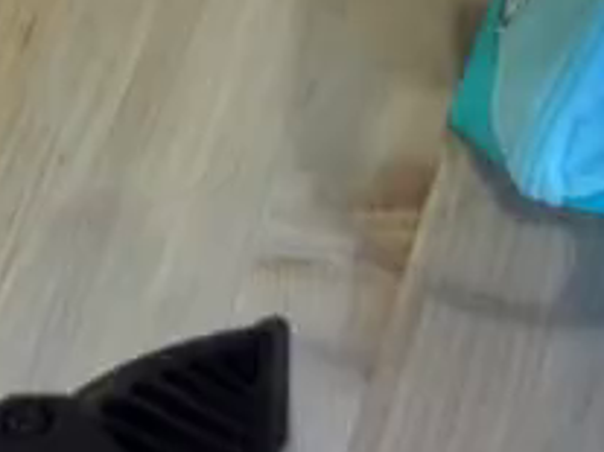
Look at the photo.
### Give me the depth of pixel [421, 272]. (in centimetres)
Depth: 32.4 cm.

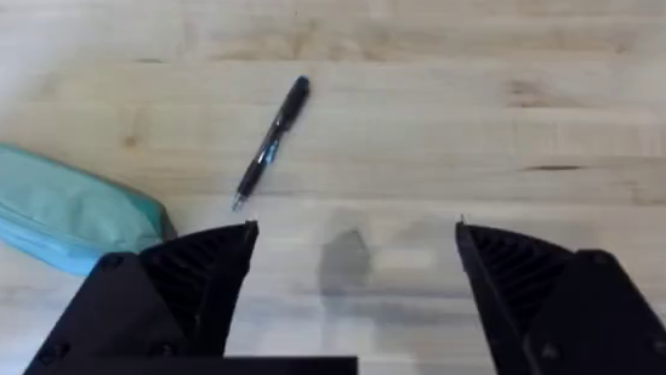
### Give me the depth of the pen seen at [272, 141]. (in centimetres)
Depth: 42.7 cm.

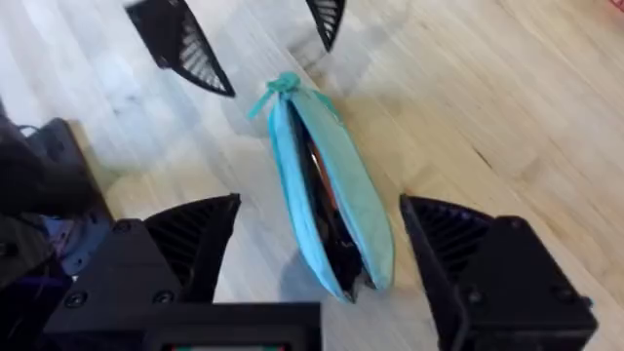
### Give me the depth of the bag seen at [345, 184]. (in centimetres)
Depth: 30.6 cm.

